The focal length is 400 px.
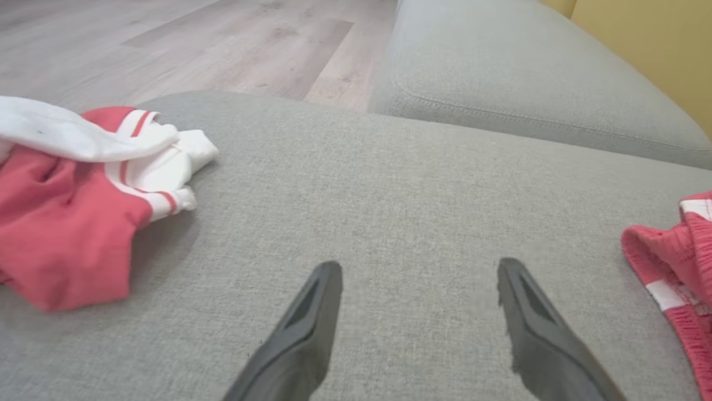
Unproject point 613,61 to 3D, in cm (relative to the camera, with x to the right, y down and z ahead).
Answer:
(53.5, -29.3, 77.7)

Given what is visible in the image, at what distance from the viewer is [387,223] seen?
0.820ft

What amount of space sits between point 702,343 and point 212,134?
1.190ft

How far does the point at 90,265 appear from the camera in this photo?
0.186 m

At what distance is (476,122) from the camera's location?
558 millimetres

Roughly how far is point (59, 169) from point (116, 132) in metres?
0.076

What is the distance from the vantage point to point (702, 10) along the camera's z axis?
69.7cm

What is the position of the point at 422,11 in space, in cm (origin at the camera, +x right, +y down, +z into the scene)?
(15.9, -44.4, 95.8)

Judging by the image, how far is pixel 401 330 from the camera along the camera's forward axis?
0.612ft

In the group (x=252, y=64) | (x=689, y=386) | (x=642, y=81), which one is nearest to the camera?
(x=689, y=386)

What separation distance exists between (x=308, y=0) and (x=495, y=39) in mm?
2117

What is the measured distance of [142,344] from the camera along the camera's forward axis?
0.594 feet

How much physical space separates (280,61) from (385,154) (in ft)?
4.663

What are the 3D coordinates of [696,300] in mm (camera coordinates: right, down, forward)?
(186, 53, 185)

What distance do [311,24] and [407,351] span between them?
217.5 cm

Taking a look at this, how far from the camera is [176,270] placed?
21.5cm

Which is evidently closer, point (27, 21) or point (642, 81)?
point (642, 81)

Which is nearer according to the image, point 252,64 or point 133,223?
point 133,223

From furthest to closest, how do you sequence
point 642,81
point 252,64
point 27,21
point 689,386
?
1. point 27,21
2. point 252,64
3. point 642,81
4. point 689,386

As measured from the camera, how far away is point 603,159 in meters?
0.359

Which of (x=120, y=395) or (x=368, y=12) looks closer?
(x=120, y=395)

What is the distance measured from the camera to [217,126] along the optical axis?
35.8 centimetres

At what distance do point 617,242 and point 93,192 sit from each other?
31.3cm
